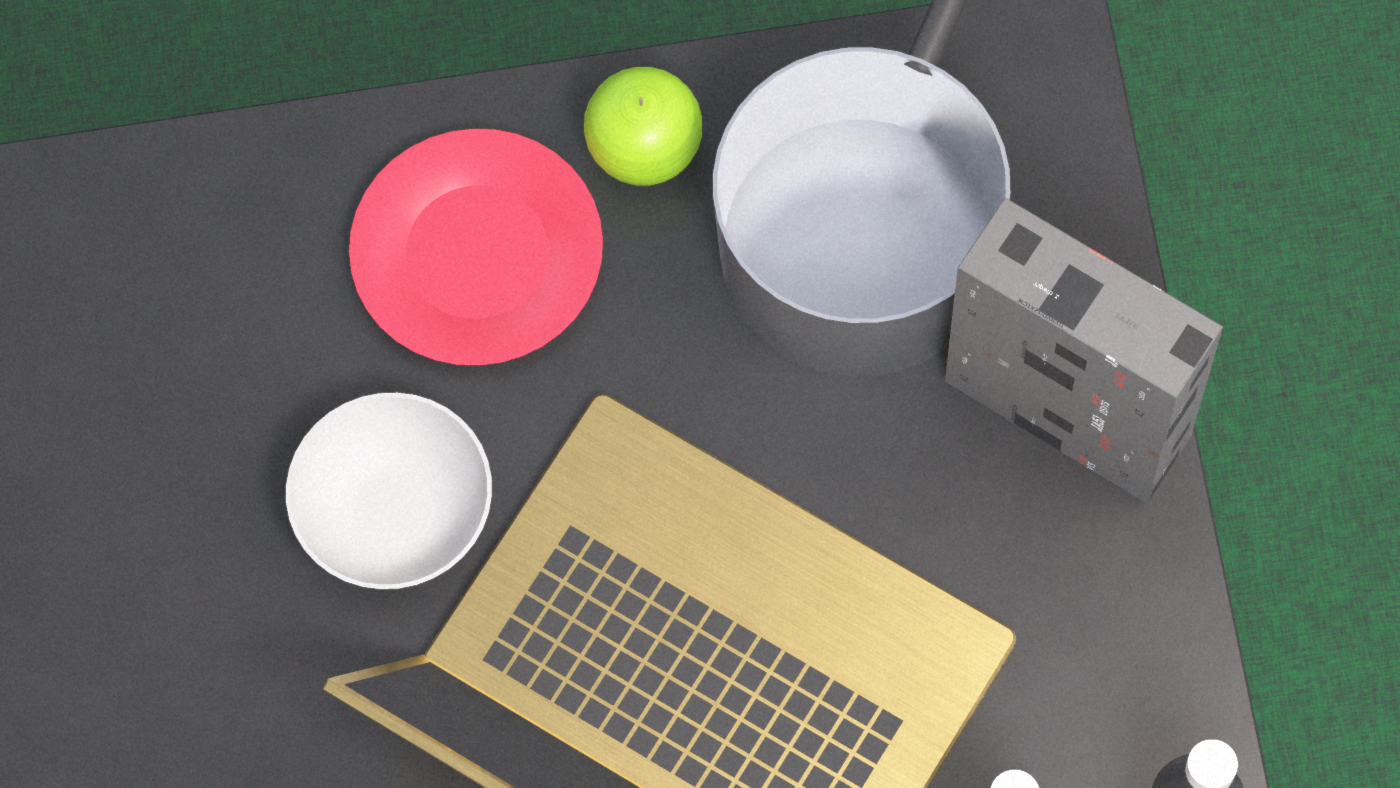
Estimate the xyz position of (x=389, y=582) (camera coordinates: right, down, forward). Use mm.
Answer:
(-209, 127, 2748)

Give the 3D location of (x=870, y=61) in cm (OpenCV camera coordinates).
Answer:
(11.6, -22.7, 279.1)

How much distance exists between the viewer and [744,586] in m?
2.761

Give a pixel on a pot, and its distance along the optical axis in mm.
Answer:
(857, 202), 2860 mm

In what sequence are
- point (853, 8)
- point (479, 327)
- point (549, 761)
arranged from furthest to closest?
1. point (853, 8)
2. point (479, 327)
3. point (549, 761)

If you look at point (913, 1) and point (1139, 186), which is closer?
point (1139, 186)

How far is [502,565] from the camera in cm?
276.9

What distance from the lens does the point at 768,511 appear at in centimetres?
277.8

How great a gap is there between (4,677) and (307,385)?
28.7 cm

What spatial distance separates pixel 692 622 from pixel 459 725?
214 millimetres

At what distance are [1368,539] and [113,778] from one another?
4.291 ft

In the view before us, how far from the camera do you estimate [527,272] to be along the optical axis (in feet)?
9.342

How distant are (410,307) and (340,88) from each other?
3.137 ft

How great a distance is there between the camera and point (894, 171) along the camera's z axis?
2.867 m

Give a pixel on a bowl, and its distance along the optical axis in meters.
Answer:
[388, 490], 2.797 meters

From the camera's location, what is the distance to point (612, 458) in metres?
2.793

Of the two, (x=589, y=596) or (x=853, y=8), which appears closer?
(x=589, y=596)

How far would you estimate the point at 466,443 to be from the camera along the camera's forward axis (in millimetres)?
2774

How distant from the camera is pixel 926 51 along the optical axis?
2.775 m
